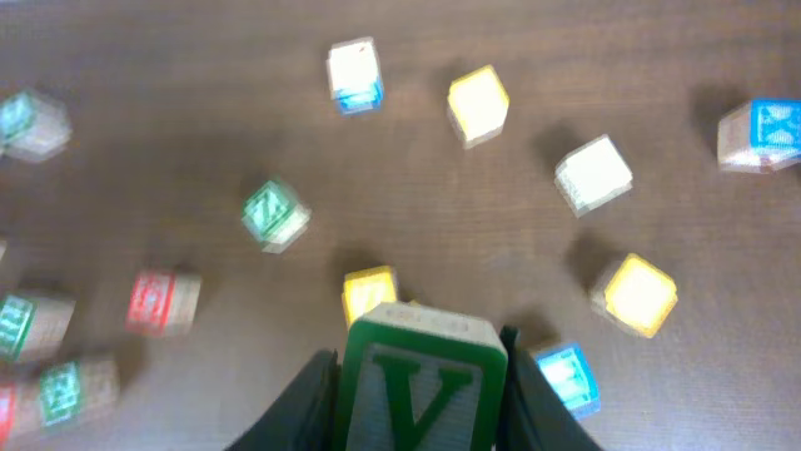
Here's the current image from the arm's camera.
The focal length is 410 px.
in the image, relative to the green-lettered cube at x=277, y=214, is the blue-edged cube at x=760, y=127 left or right? Answer: right
Is the measured width of the green-lettered cube at x=277, y=214 below 3.5 in? Yes or no? Answer: yes
which way does the blue-edged cube at x=760, y=127 move in the image to get to the green-lettered cube at x=277, y=214, up or down? Answer: down
